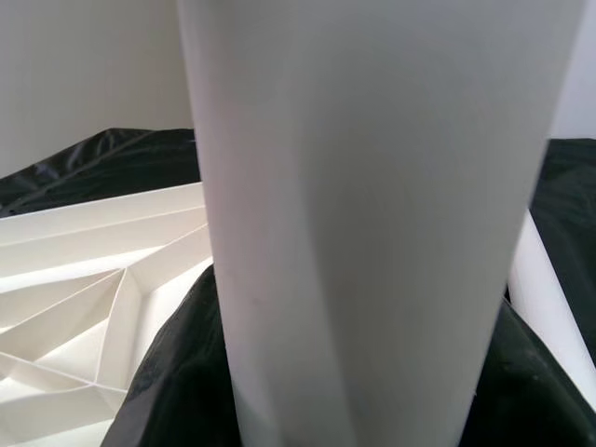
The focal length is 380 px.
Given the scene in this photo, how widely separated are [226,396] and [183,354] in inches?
0.41

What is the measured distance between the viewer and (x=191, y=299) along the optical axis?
0.071 metres

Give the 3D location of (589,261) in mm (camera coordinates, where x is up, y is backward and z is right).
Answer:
(-29, -253, 198)

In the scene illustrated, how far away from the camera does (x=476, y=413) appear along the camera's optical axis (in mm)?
63

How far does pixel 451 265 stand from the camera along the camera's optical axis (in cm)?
5.3

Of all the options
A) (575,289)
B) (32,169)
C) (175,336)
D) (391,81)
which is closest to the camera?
(391,81)

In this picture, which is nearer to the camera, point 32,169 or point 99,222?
point 99,222

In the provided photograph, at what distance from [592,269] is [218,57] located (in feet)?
0.952

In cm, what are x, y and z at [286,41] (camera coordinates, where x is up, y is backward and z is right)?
(2.0, -4.1, -0.1)

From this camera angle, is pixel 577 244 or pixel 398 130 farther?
pixel 577 244

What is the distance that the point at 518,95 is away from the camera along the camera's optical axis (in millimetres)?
45

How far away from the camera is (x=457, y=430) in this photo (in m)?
0.063

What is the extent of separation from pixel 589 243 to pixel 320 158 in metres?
0.306

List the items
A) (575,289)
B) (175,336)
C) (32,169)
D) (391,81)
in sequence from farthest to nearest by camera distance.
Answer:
(32,169) → (575,289) → (175,336) → (391,81)

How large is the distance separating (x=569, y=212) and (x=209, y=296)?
331 mm

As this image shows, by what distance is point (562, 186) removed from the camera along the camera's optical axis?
0.336 metres

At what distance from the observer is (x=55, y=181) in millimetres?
471

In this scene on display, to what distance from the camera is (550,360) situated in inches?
2.43

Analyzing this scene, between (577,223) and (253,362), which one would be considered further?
(577,223)

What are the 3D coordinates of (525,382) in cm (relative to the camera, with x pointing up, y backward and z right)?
(-2.6, -5.9, 3.6)

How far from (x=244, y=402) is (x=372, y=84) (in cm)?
5.2

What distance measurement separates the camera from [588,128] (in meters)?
0.333
